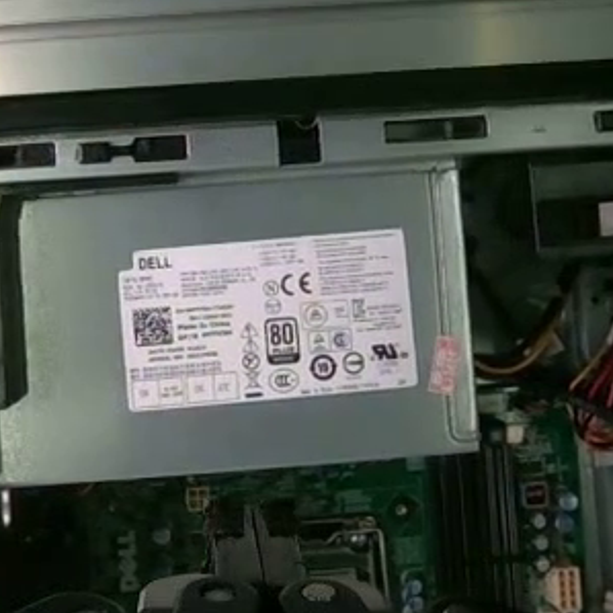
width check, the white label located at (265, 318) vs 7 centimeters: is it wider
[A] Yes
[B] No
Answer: B
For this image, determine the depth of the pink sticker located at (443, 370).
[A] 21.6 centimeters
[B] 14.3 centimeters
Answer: A
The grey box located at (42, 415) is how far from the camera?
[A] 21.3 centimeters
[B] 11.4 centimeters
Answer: A
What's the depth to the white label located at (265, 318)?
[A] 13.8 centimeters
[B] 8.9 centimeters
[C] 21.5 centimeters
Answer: C
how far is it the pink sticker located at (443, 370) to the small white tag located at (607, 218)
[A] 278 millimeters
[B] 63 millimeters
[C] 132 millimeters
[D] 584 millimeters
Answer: B
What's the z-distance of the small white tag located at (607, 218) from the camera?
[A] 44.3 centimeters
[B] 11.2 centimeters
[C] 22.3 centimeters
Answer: C
